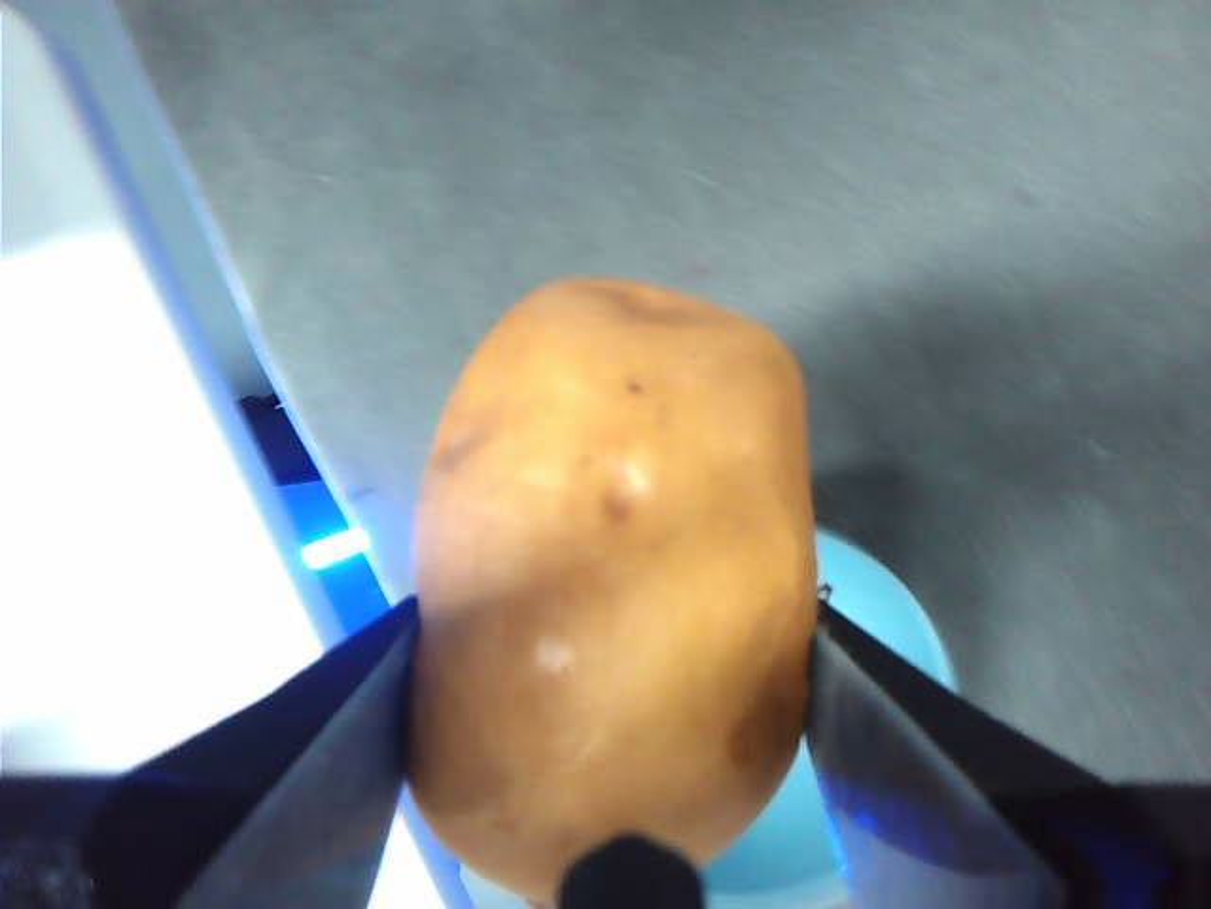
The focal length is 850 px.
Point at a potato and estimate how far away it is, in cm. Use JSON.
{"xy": [615, 534], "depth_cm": 10.9}
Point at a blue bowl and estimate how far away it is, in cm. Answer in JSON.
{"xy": [784, 866], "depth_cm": 26.3}
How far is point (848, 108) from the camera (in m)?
0.284
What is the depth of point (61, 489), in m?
0.304
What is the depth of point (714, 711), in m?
0.113
